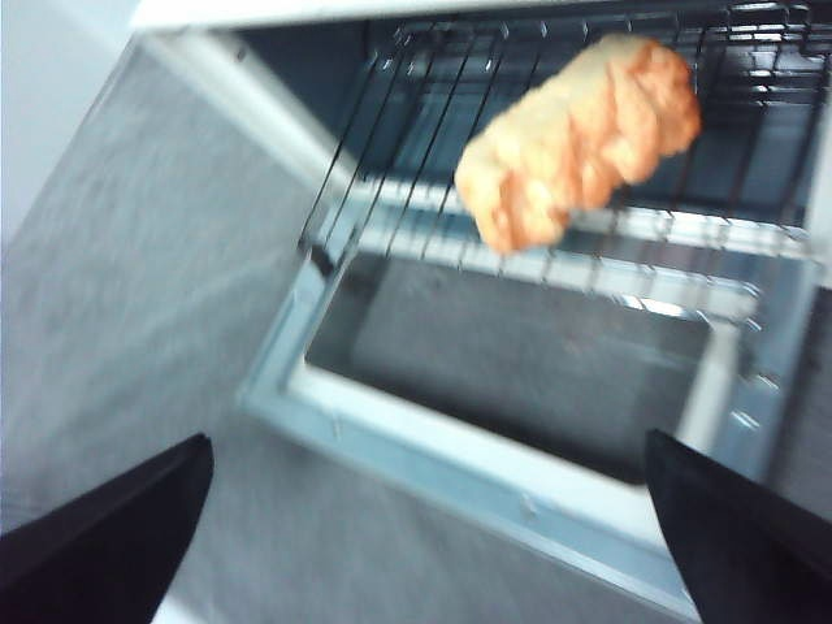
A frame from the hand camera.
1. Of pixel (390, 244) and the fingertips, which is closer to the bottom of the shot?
the fingertips
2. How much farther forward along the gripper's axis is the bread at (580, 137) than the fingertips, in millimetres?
139 millimetres
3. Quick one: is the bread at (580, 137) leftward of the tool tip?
no
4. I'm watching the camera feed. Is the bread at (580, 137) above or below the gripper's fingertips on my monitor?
above
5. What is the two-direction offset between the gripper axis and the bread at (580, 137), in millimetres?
right by 61 millimetres, up by 52 millimetres
